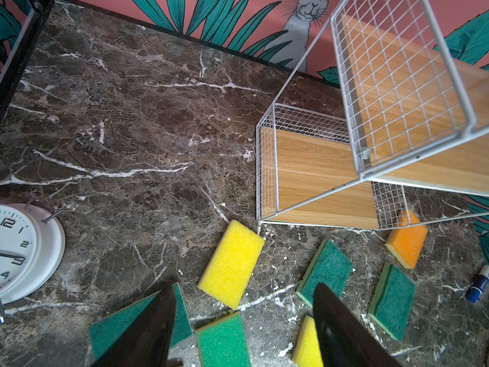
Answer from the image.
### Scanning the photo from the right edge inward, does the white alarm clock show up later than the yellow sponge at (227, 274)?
yes

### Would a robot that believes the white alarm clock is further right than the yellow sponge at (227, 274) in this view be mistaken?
yes

